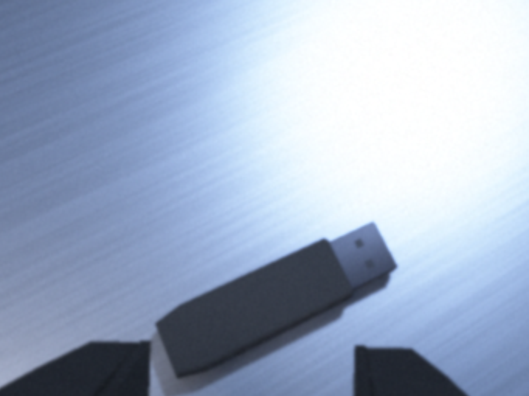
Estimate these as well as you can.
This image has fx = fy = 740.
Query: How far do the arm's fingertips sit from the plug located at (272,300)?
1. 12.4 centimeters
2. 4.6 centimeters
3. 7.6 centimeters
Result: 2.
